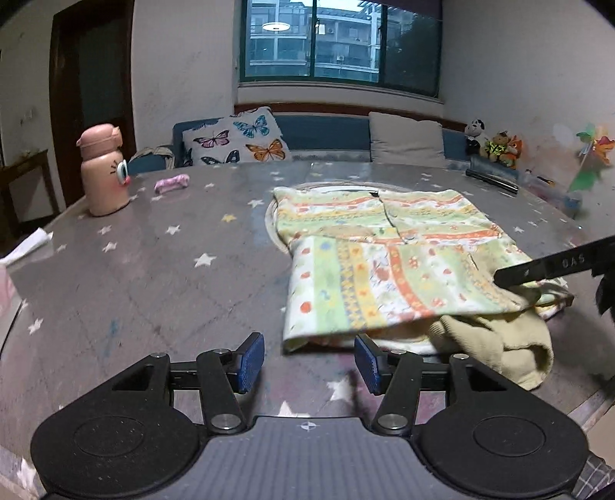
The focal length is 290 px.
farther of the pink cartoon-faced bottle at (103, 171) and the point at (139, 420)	the pink cartoon-faced bottle at (103, 171)
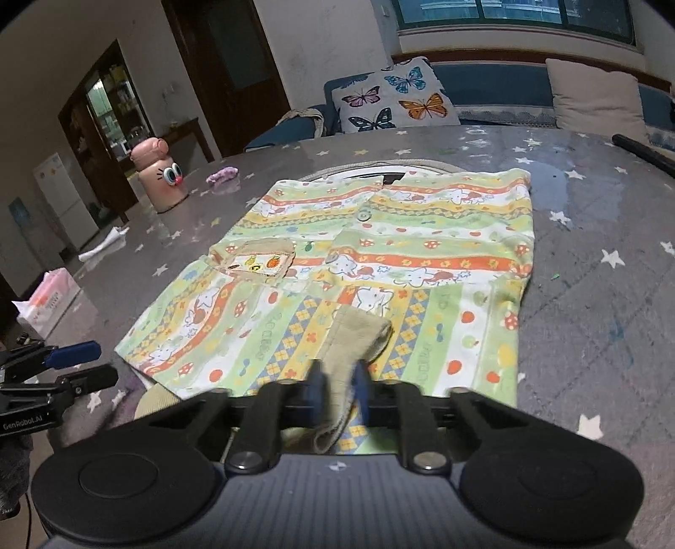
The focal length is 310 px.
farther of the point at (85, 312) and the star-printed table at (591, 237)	the point at (85, 312)
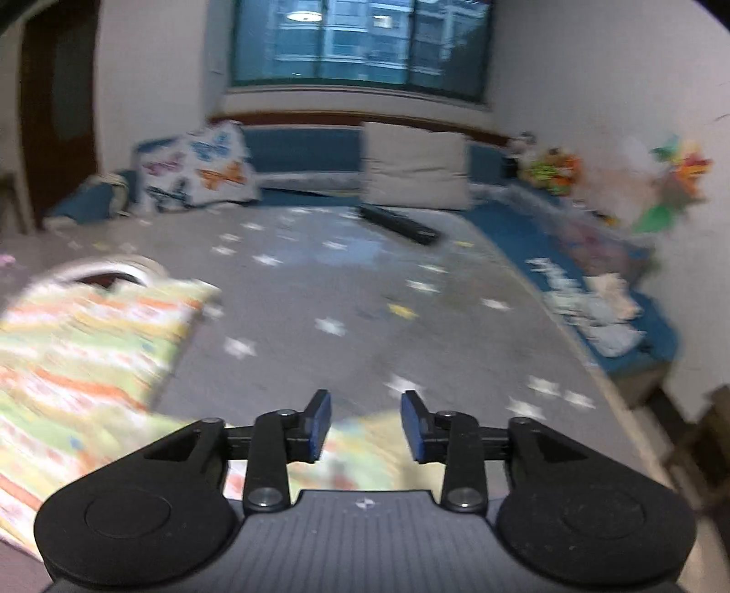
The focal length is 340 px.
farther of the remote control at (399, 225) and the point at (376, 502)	the remote control at (399, 225)
